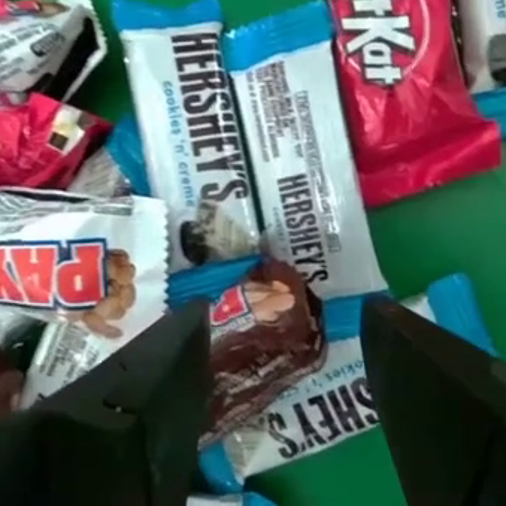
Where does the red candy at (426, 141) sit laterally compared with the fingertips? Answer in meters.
Right: 0.036 meters

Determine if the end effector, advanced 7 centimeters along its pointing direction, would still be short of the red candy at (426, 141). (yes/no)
No

